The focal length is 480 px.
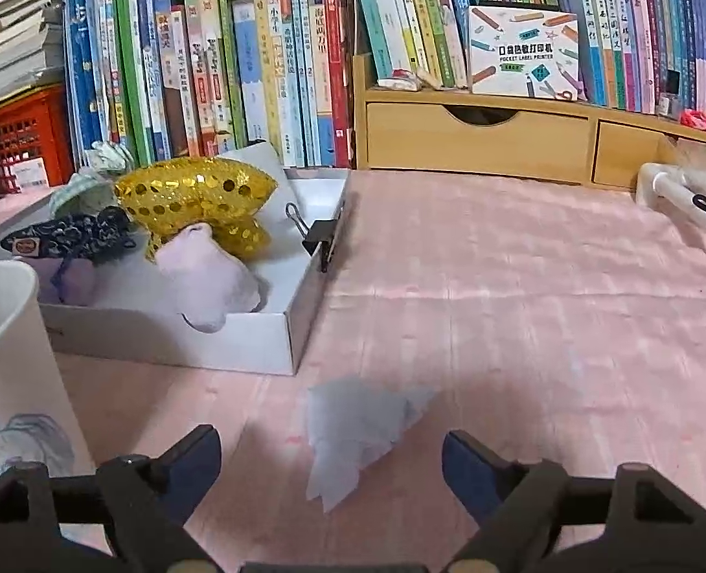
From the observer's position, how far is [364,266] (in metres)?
0.315

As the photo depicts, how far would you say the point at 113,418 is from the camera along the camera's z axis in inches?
7.68

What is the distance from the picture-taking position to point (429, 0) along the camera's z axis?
1.537 ft

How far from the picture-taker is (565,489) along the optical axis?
78mm

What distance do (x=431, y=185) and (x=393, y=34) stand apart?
18.9 centimetres

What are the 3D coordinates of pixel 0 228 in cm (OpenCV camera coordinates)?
(-30.8, -5.7, 34.0)

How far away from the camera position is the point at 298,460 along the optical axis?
0.585 feet

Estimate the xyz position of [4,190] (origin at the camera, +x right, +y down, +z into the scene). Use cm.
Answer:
(-48.9, -14.5, 54.4)

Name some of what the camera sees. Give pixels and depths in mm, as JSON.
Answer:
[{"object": "pale blue tissue-like scrap", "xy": [357, 430], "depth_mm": 192}]

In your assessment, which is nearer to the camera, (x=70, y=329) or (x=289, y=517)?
(x=289, y=517)

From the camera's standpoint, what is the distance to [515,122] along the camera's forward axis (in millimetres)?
450

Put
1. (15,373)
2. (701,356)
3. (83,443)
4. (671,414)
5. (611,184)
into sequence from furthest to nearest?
1. (611,184)
2. (701,356)
3. (671,414)
4. (83,443)
5. (15,373)

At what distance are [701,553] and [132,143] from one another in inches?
25.00

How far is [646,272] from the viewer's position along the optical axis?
297mm

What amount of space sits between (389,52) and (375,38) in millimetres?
23

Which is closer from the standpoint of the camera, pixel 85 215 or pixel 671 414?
pixel 671 414

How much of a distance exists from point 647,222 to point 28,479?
1.490ft

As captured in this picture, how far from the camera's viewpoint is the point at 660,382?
7.98 inches
